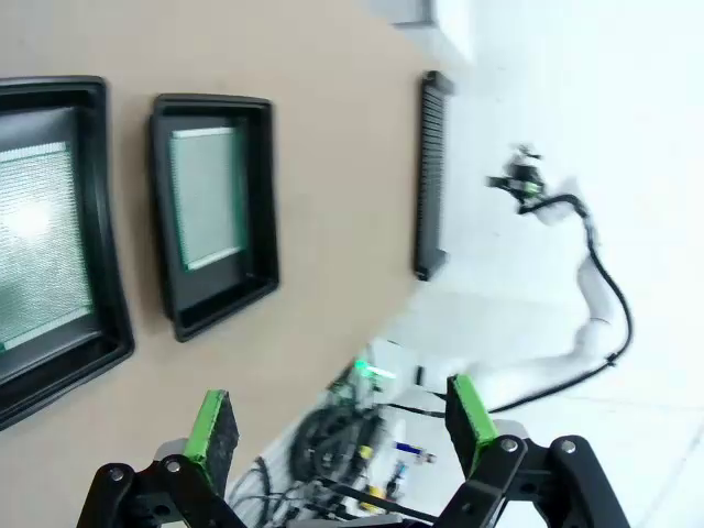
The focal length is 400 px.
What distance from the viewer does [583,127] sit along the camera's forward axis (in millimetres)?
1582

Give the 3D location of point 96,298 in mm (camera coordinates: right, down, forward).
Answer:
(-177, 20, 238)

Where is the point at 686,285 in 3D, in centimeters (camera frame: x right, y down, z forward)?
(166.3, 7.8, 145.9)

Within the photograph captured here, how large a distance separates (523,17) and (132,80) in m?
2.018

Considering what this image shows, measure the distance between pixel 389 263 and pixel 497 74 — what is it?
1492mm

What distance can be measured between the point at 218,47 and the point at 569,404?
2.282 m

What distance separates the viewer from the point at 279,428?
482 mm

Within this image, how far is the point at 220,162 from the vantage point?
13.19 inches

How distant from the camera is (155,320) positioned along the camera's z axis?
29.1 cm

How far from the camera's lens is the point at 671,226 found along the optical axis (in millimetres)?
1453

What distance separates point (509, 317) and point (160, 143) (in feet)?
6.588

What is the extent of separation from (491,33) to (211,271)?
6.433 ft

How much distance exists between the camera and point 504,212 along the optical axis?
1.869m

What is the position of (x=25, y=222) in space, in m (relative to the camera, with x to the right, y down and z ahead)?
(-0.198, -0.029, 0.183)

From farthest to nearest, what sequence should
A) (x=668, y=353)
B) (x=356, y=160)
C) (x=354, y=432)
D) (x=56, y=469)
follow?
(x=668, y=353)
(x=354, y=432)
(x=356, y=160)
(x=56, y=469)

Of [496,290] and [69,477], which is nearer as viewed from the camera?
[69,477]

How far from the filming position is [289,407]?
1.640ft

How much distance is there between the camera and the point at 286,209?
1.437ft

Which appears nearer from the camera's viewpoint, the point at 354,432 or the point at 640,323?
the point at 354,432

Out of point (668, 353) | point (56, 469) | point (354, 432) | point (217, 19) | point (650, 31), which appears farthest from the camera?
point (668, 353)

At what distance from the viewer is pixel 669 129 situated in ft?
4.471

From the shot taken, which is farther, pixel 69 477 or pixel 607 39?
pixel 607 39

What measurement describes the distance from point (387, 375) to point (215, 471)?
3.272 feet
